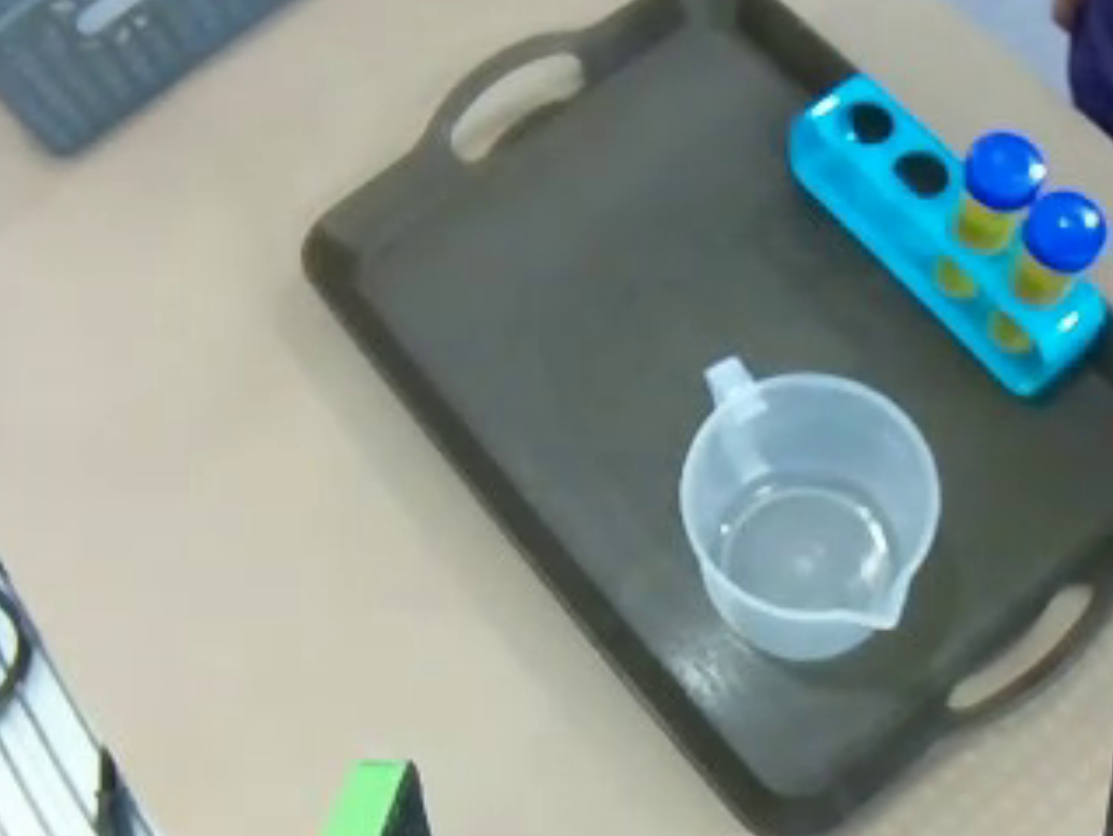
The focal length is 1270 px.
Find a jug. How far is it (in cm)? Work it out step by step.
Position in the image: (806, 480)
Edge pixels: (772, 652), (837, 380)
Size in pixels = sqrt((837 - 772)^2 + (652 - 380)^2) = 280 px
Physical size ≈ 11.2 cm
Depth = focal length * physical size / size in pixels = 1270 * 11.2 / 280 = 50.8 cm
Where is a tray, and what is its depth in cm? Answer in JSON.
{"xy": [544, 292], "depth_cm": 62.5}
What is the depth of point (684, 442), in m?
0.594
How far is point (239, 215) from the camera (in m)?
0.654
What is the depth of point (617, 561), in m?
0.573
